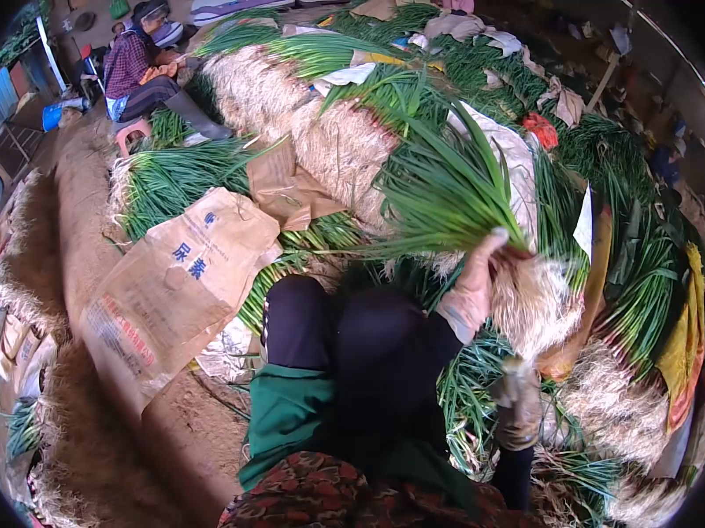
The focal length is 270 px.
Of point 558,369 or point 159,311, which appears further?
point 159,311

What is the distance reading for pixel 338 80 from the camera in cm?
72.7

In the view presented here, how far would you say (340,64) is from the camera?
88.2cm

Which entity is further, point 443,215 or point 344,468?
point 443,215

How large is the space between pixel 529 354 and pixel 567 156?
2.02 meters

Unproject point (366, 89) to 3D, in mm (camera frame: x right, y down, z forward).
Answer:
(44, -537, 707)

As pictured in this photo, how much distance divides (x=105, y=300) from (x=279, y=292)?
0.82 m

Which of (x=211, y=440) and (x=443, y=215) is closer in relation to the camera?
(x=443, y=215)

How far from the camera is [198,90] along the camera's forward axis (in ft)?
4.14

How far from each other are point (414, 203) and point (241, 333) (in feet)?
2.21

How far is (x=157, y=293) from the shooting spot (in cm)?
79.6

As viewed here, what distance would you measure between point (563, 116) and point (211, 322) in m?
2.51

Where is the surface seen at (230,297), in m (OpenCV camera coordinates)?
(-0.403, 0.110, 0.830)

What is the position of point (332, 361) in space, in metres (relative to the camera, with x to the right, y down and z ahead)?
(-0.034, 0.169, 0.450)

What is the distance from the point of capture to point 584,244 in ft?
1.79

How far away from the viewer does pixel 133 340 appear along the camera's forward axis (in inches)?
25.78

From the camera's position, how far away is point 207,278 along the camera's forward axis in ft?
2.87

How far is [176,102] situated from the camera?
36.98 inches

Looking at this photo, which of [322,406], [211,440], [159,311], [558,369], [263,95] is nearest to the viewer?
[322,406]

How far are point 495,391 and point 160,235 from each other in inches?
46.45

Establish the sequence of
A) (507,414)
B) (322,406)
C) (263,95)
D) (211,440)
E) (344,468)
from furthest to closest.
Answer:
(263,95) → (211,440) → (322,406) → (507,414) → (344,468)

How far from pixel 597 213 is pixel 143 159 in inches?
78.76

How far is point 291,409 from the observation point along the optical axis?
38.3cm
